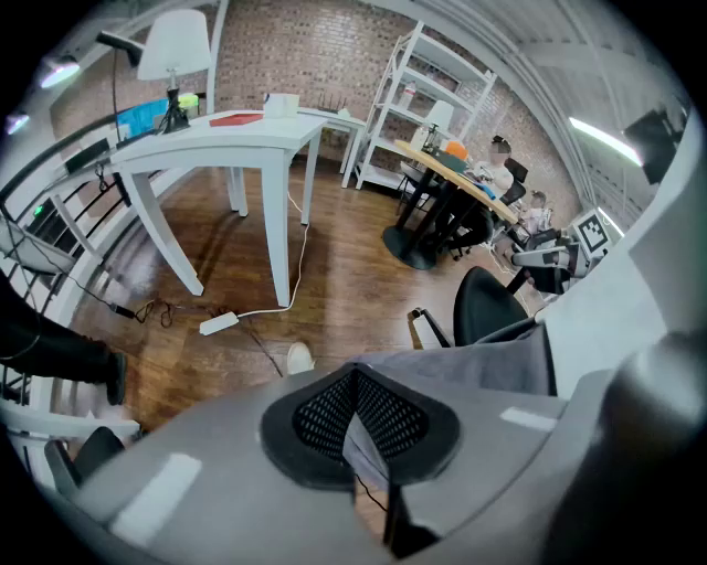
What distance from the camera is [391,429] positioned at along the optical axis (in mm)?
69

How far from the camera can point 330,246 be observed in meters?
1.220

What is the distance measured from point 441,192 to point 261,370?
140.6cm

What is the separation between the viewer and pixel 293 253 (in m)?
1.083

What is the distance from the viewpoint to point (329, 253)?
1178 millimetres

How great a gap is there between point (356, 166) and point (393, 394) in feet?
8.482

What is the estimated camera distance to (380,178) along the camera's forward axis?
1.951 m

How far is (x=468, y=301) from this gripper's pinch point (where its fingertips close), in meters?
0.665

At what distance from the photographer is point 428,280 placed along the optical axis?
132.9 cm

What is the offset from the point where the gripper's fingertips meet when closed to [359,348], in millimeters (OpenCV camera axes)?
(26, 310, 744)

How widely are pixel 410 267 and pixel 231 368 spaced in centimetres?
137.4

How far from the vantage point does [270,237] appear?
47.1 centimetres

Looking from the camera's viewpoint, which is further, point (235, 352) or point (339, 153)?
point (339, 153)

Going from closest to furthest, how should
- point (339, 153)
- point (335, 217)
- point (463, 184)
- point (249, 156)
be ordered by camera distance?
point (249, 156)
point (463, 184)
point (335, 217)
point (339, 153)

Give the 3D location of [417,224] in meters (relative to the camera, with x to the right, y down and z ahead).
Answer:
(0.738, -0.650, 1.811)

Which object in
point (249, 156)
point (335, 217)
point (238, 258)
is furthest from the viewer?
point (335, 217)

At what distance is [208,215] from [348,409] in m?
1.637

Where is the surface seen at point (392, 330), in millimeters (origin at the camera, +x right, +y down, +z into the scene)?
(239, 305, 973)

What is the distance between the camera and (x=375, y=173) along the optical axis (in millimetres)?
2000

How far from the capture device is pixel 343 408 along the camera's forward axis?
8.7cm

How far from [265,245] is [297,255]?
0.784 ft

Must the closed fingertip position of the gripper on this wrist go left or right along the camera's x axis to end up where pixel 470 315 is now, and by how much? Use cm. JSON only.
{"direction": "right", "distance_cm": 43.9}

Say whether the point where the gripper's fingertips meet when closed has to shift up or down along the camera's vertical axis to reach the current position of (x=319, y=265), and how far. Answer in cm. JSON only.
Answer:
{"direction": "up", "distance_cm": 15.4}

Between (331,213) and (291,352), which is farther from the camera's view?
(331,213)

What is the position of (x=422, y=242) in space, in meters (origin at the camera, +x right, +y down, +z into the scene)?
(0.697, -0.386, 1.587)

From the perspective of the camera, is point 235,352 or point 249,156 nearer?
point 249,156

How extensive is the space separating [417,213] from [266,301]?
1.971 metres
